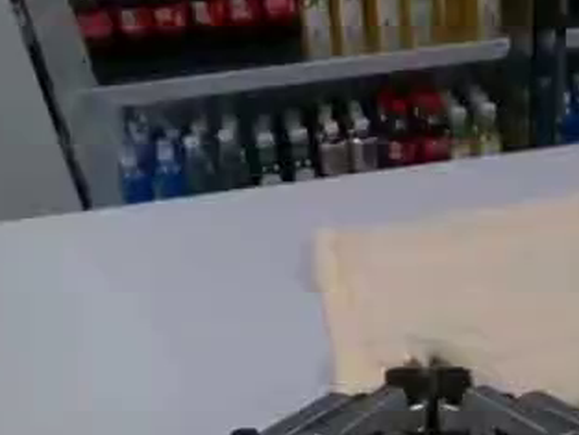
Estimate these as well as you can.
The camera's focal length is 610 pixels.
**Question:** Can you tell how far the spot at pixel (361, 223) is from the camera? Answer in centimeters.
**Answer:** 49.9 centimeters.

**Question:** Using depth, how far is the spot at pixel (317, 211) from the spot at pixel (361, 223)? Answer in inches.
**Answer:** 1.8 inches.

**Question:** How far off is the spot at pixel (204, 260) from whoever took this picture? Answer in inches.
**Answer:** 19.2 inches.

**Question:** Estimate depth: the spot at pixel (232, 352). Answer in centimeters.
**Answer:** 38.2 centimeters.

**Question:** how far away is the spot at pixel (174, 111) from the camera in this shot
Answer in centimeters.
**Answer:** 151.9 centimeters.

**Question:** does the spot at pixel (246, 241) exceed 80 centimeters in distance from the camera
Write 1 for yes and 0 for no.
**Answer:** 0

